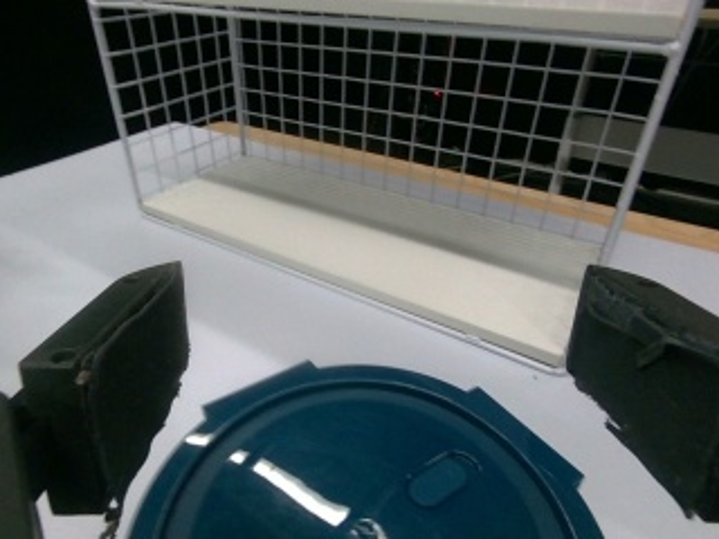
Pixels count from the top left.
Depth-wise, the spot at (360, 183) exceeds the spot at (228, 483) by 14.0 in.
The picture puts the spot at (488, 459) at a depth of 6.8 in.
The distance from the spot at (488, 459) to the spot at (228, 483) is 3.5 in.
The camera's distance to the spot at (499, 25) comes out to 9.5 in.
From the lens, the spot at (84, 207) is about 18.8 in away.
